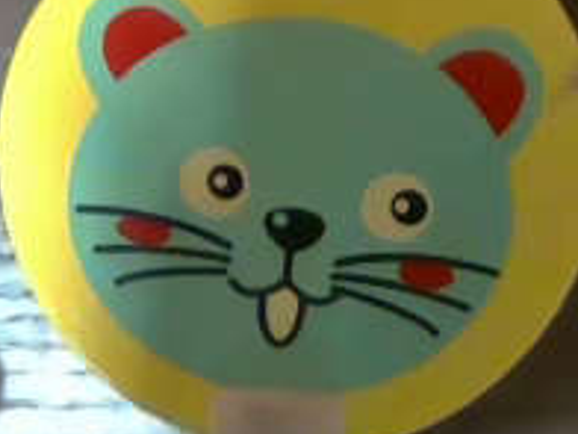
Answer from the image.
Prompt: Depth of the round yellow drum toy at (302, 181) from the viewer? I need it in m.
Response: around 0.082 metres

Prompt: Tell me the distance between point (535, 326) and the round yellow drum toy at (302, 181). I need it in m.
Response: around 0.024 metres

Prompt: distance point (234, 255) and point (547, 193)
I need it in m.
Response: around 0.027 metres

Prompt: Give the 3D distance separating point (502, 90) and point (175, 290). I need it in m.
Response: around 0.033 metres

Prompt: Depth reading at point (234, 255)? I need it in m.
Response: around 0.084 metres

